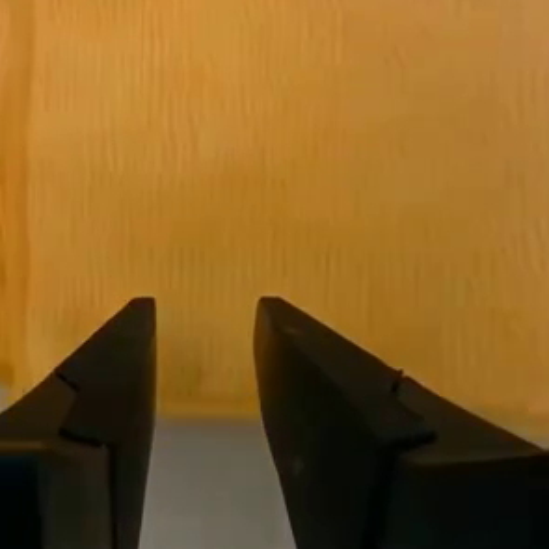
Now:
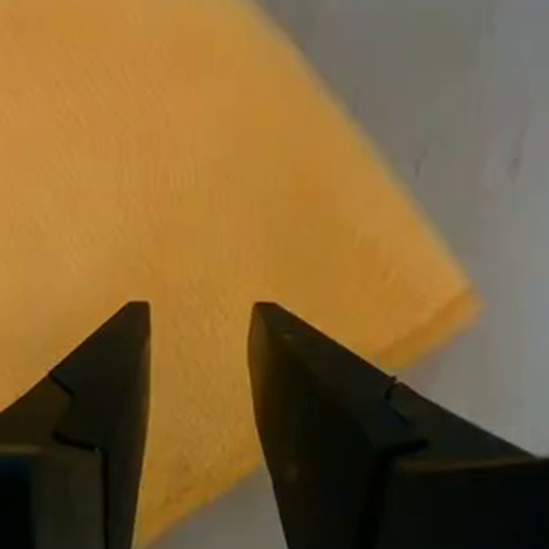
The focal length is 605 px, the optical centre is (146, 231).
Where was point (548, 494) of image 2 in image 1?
on the gripper
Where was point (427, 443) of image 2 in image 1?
on the gripper
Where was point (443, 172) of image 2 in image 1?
out of view
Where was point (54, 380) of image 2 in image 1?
on the gripper
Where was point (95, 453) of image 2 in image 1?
on the gripper
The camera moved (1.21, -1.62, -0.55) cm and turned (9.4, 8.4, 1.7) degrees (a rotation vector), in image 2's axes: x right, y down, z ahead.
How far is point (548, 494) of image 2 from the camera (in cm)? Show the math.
In image 1: it moves with the camera, so can't triangulate
Depth by eye ≈ 3.9 cm
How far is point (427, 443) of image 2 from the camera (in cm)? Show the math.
In image 1: it moves with the camera, so can't triangulate
Depth by eye ≈ 5.9 cm
